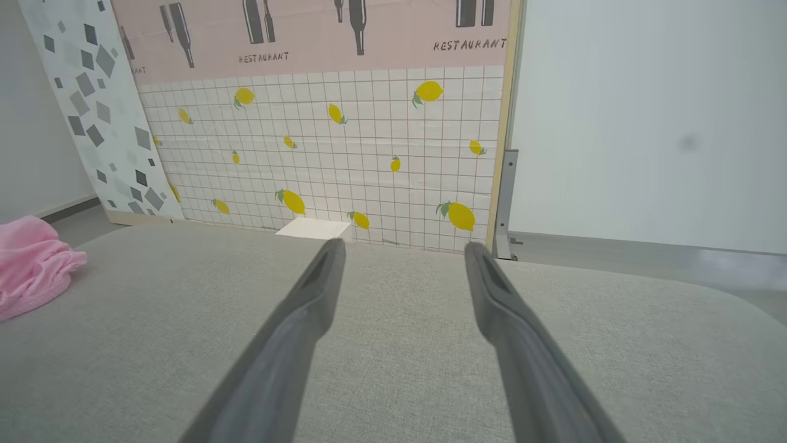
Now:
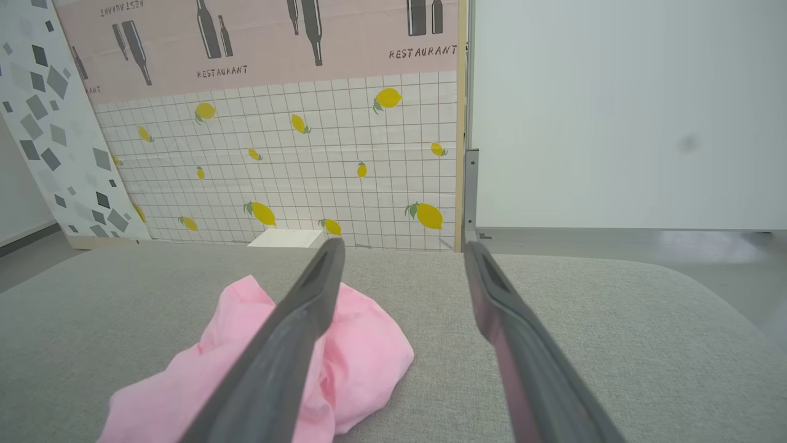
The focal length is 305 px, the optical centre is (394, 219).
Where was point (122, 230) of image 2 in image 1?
[157, 208]
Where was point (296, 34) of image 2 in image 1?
[340, 22]
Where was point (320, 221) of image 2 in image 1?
[348, 214]
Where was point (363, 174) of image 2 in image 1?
[396, 169]
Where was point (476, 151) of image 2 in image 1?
[515, 152]
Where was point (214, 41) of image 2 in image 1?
[257, 26]
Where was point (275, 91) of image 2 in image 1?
[314, 79]
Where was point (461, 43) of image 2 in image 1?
[511, 37]
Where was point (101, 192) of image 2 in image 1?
[140, 171]
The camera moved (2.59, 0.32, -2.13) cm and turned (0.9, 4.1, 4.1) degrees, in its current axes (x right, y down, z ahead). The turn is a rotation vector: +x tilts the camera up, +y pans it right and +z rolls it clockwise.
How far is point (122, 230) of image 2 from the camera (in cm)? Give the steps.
Match in image 1: (157, 208)
Lens distortion: too large to triangulate
Estimated depth ~ 122.7 cm
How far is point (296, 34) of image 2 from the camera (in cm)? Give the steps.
Match in image 1: (340, 22)
Lens distortion: small
With the camera's turn undone = (340, 22) rotated by (-0.9, -4.1, -4.1) degrees = (304, 31)
Shift in x = 304 - 296 = 8 px, too small to triangulate
Estimated depth ~ 78.3 cm
